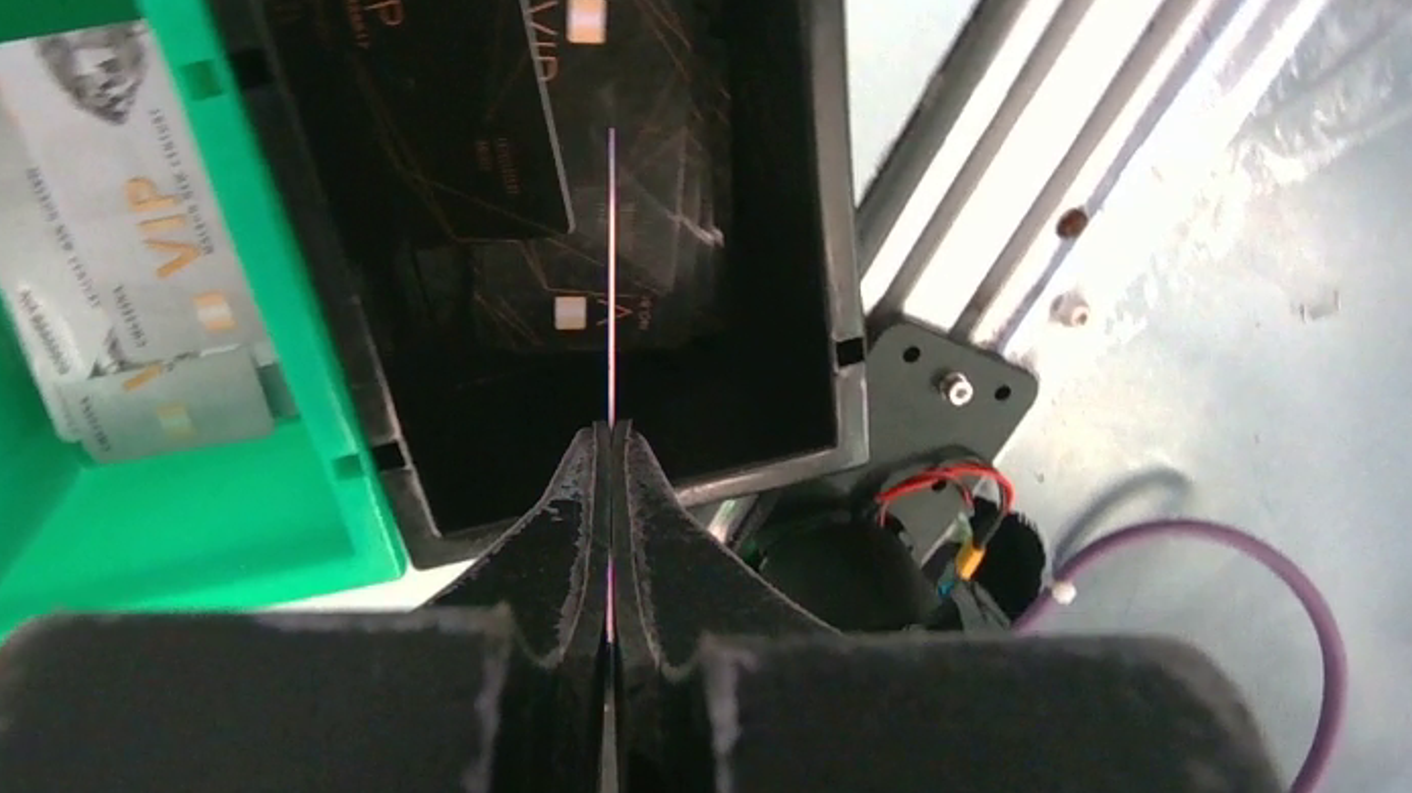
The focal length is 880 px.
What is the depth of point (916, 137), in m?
0.27
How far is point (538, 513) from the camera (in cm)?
10.6
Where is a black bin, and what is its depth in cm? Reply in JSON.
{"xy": [741, 403], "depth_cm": 24.3}
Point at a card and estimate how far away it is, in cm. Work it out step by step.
Pixel: (94, 108)
Edge pixels: (64, 33), (186, 352)
Size in pixels = √((186 − 64)² + (352 − 33)²) = 342 px
True size ≈ 8.4 cm
Distance from the camera = focal length × true size ÷ size in pixels = 880 × 8.4 ÷ 342 = 21.6 cm
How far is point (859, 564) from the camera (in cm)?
29.1
